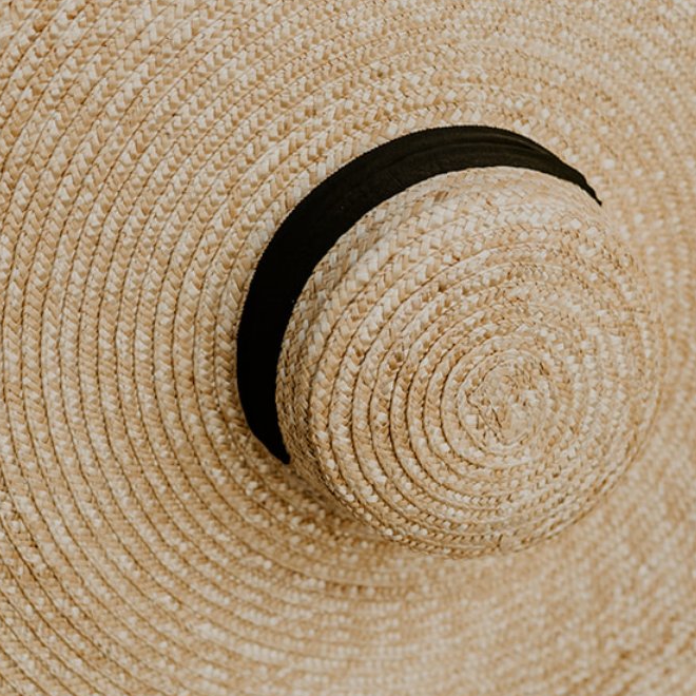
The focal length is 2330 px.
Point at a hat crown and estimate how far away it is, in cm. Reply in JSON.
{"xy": [469, 363], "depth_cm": 98.7}
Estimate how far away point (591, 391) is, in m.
1.01
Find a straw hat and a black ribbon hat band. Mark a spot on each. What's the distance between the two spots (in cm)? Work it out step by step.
Straw hat: pixel (416, 311), depth: about 97.0 cm
Black ribbon hat band: pixel (339, 221), depth: about 98.8 cm
Difference in the image plane: about 5.1 cm
Depth difference = 98.8 - 97.0 = 1.8 cm
Total distance = sqrt(difference in the image plane^2 + depth difference^2) = sqrt(5.1^2 + 1.8^2) = 5.4 cm
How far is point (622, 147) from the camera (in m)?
1.06
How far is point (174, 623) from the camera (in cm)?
106.4
